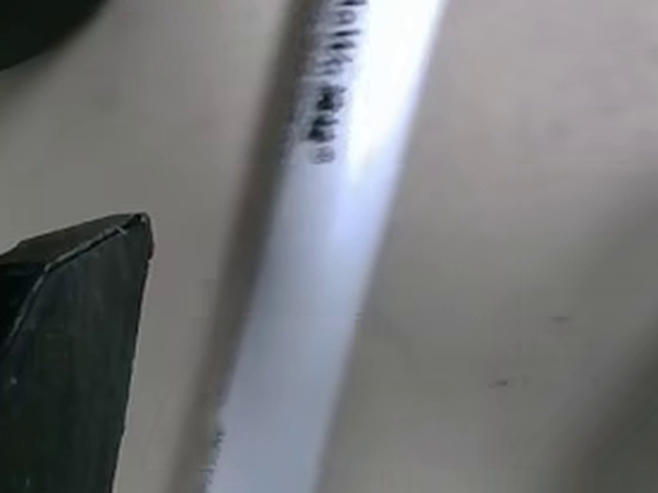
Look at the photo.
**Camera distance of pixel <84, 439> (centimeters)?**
8.5 centimeters

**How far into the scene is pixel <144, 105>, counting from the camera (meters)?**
0.118 meters

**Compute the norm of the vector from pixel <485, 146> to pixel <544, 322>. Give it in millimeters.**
22 millimeters

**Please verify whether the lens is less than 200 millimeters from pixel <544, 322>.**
yes

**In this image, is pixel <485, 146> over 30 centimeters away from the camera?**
no

